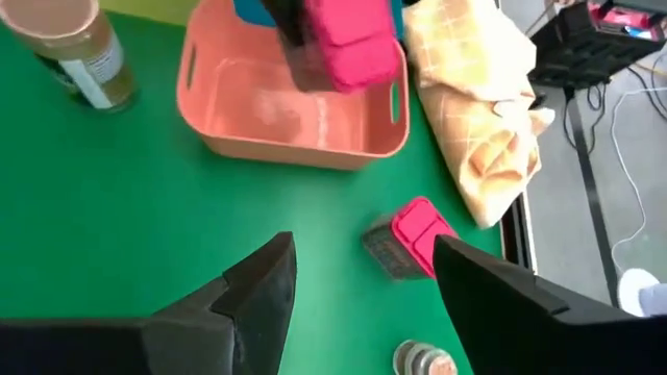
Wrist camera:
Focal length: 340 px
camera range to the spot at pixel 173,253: 0.309m
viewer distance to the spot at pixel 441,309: 0.366m
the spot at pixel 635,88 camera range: 2.012m
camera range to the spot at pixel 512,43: 0.416m
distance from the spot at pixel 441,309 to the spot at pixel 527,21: 2.061m
